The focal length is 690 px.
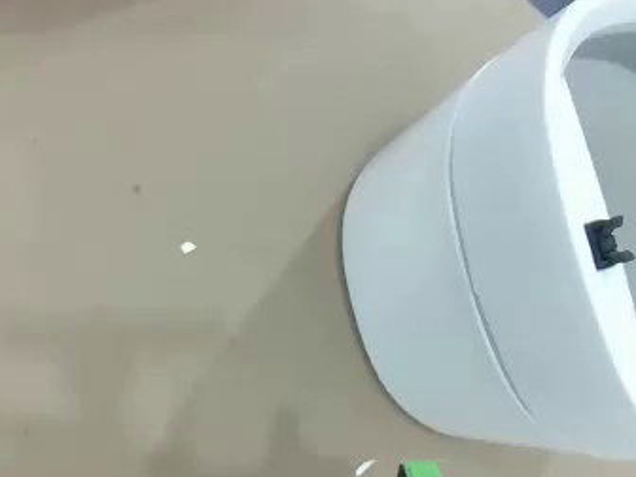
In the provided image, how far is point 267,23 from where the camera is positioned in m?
0.283

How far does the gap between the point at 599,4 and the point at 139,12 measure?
0.591 ft

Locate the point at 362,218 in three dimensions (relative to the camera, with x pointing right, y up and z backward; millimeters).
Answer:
(17, 8, -256)

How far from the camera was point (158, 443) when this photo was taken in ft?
0.767

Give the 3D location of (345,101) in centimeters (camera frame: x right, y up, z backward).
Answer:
(1.2, 5.8, -28.6)

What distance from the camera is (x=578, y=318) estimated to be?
0.148m

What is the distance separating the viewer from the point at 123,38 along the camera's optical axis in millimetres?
261

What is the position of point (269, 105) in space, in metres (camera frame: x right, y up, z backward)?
(-0.019, 0.054, -0.275)

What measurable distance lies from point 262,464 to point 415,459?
0.064 meters

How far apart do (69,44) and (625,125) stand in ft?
0.717

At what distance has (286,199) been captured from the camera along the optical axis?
269 mm

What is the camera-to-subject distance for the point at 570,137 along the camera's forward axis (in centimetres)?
15.5

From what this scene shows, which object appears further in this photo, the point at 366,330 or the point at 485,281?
the point at 366,330

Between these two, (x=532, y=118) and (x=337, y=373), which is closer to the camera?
(x=532, y=118)

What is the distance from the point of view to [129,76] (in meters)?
0.259

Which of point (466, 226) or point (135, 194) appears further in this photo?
point (135, 194)

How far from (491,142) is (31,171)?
0.164 m

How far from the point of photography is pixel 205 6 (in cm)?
27.5

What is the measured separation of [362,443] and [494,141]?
14.0 centimetres

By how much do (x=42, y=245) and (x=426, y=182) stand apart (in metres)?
0.136

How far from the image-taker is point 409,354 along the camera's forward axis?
233 mm

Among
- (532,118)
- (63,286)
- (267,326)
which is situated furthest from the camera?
(267,326)

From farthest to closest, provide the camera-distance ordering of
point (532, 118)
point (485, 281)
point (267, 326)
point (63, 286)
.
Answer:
point (267, 326)
point (63, 286)
point (485, 281)
point (532, 118)
